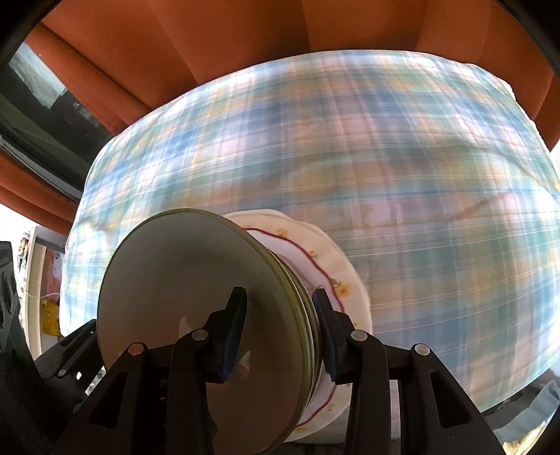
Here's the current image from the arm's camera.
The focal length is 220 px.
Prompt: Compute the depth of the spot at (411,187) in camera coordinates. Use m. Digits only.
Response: 0.194

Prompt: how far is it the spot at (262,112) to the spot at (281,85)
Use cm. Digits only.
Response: 7.8

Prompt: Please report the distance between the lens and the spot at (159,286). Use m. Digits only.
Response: 0.144

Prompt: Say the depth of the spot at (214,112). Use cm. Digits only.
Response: 32.3

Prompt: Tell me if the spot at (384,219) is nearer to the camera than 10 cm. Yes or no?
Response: No

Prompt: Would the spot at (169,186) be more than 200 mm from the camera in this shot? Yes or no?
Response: Yes

